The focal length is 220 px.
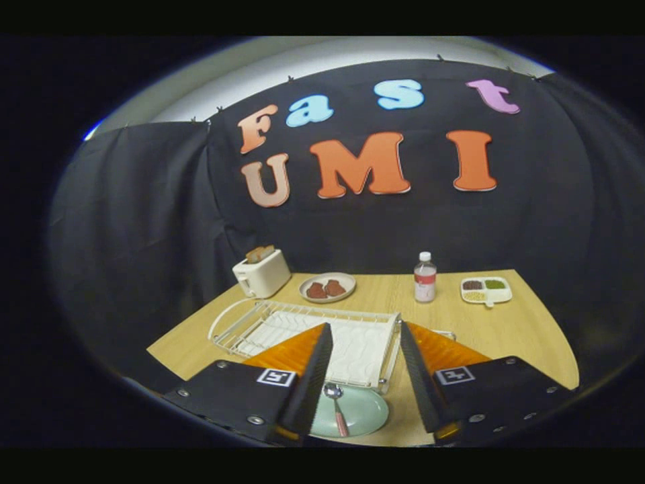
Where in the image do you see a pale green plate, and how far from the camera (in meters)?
(361, 412), 0.261 meters

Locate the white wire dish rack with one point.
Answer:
[299, 329]

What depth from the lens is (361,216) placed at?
779 mm

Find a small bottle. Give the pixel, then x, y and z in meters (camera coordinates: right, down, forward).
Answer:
[424, 277], at (0.263, 0.105, 0.519)

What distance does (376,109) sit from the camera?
1.976 ft

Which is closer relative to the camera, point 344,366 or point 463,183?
point 344,366

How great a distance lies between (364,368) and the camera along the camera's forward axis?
377 millimetres

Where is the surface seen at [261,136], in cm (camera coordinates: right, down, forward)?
(-28.3, -52.3, 83.3)

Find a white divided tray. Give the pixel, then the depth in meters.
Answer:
(486, 289), 0.500 meters

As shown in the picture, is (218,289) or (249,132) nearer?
(249,132)

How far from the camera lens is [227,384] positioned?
65 millimetres

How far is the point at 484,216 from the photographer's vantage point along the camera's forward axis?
58.6cm

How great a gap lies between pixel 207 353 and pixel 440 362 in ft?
2.190

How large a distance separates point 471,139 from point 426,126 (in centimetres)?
15.5

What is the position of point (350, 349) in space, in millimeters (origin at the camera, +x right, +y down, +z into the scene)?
(55, 281, 443)

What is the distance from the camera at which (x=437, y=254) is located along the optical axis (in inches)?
27.86

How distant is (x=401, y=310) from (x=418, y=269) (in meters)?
0.141

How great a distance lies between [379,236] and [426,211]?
0.198 metres

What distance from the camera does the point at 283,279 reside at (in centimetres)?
84.7

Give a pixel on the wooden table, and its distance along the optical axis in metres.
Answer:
[501, 329], 0.346 metres

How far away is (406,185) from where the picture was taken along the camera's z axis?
0.667 metres

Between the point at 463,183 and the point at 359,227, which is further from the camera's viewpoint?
the point at 359,227

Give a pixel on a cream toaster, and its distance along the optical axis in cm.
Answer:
[261, 272], 73.9 cm
